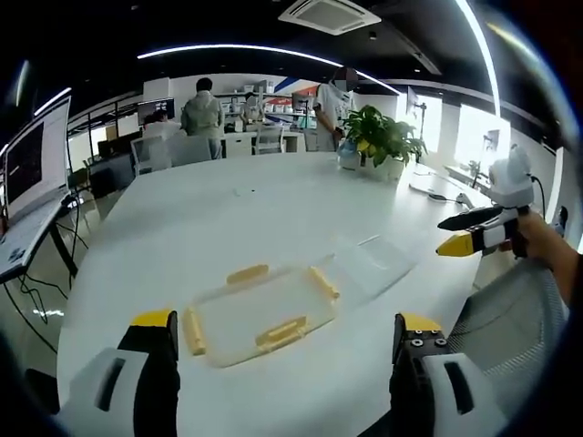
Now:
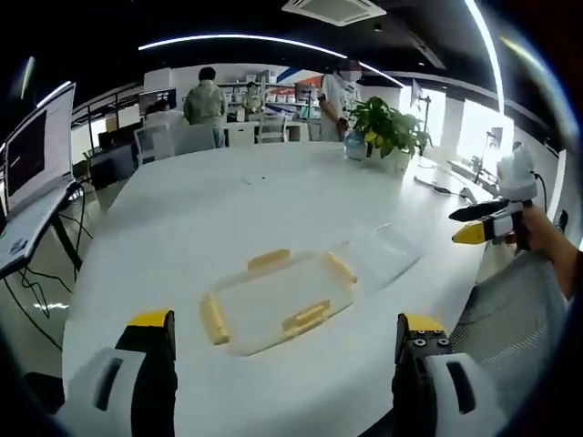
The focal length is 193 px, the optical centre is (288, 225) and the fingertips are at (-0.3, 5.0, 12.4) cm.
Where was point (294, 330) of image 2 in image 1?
[268, 346]
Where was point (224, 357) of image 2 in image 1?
[202, 368]
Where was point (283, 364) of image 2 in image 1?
[261, 377]
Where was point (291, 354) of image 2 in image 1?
[268, 368]
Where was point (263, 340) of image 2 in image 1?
[240, 353]
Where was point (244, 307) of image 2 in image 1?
[222, 321]
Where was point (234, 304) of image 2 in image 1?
[213, 318]
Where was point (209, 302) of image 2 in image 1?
[190, 315]
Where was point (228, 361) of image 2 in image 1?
[205, 372]
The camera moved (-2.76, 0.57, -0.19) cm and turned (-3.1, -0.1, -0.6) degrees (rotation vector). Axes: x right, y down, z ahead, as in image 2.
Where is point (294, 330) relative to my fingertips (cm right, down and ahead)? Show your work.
Match in image 1: (268, 346)
Lens distortion: too large to triangulate
Depth ≈ 18.4 cm
Right of the camera ≈ 0.7 cm
Down from the camera ≈ 11.3 cm
Offset = (right, down, depth) − fingertips = (0.7, 11.3, 18.4) − (-0.3, 5.0, 12.4) = (1.0, 6.3, 6.0) cm
Would the fingertips close on that exact spot? no
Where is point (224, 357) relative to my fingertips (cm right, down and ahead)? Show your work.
Match in image 1: (202, 368)
Lens distortion: too large to triangulate
Depth ≈ 16.0 cm
Right of the camera ≈ -6.7 cm
Down from the camera ≈ 14.0 cm
Offset = (right, down, depth) − fingertips = (-6.7, 14.0, 16.0) − (-0.3, 5.0, 12.4) = (-6.4, 9.0, 3.6) cm
Would the fingertips close on that exact spot? no
